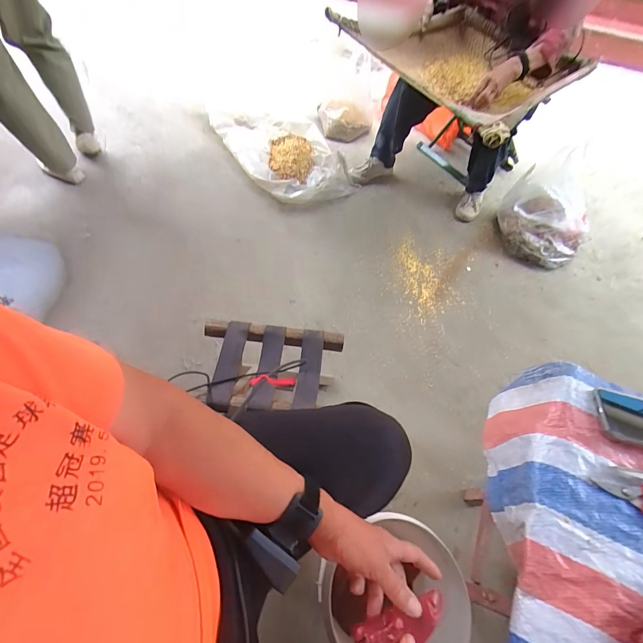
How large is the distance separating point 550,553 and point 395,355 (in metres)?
0.68

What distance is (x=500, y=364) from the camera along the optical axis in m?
1.06

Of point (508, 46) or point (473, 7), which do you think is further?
point (473, 7)

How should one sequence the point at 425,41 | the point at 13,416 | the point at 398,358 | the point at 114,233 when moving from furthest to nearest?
the point at 425,41, the point at 114,233, the point at 398,358, the point at 13,416

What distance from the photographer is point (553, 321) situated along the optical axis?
45.34 inches

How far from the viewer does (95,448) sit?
20.9 centimetres

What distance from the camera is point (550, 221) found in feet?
4.10

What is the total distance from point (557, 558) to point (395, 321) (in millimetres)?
765

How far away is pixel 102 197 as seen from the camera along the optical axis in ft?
4.14

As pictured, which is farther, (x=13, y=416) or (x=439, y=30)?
(x=439, y=30)

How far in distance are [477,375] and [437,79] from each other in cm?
104.6

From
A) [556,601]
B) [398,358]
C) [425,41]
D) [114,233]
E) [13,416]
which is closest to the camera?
[13,416]

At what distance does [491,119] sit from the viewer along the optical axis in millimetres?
895

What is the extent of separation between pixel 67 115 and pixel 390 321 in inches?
52.62

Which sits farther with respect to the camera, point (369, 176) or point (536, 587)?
point (369, 176)

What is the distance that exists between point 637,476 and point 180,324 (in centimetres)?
109.3

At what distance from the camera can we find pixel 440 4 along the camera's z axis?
1.32 m

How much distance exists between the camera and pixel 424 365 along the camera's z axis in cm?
104.2

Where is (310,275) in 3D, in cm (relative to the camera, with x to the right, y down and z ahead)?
(-3.9, -16.8, 118.9)

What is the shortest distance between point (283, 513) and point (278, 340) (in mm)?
438

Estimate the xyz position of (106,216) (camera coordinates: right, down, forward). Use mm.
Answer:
(-794, -385, 1211)

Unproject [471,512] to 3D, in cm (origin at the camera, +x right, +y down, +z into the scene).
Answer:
(38.6, 49.3, 84.8)

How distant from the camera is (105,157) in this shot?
1.28m
